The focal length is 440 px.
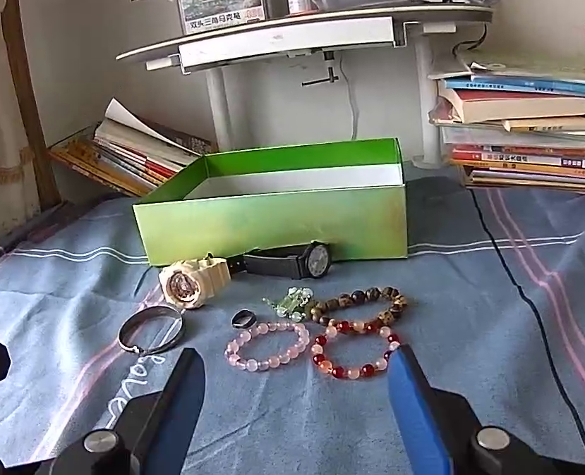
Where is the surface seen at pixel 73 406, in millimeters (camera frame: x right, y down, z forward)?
(-155, 118, 263)

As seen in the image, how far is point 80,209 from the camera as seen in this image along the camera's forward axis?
69.7cm

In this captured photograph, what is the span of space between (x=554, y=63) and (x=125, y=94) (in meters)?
0.750

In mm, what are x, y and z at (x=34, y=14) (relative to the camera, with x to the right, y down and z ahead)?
(-466, -404, 607)

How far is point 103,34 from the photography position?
2.427 ft

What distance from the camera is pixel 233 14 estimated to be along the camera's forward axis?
0.559 m

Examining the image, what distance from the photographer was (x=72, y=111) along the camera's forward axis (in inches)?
29.34

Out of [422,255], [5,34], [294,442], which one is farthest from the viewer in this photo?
[5,34]

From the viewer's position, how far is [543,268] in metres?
0.344

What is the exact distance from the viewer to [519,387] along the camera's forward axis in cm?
22.7

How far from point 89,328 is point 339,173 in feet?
1.199

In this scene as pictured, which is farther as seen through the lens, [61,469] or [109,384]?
[109,384]

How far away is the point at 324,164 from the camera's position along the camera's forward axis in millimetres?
579

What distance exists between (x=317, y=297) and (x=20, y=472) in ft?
1.005

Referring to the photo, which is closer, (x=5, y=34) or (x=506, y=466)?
(x=506, y=466)

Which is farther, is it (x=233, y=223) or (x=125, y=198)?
(x=125, y=198)

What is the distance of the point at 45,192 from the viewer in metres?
0.670

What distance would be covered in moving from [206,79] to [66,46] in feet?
0.986

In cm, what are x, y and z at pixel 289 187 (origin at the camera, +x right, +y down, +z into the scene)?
(-0.4, -6.6, 57.7)

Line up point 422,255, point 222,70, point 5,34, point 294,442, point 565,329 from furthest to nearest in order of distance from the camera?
1. point 222,70
2. point 5,34
3. point 422,255
4. point 565,329
5. point 294,442

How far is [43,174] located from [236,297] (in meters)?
0.506

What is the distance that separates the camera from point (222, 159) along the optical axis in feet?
1.972

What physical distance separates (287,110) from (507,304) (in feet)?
1.813
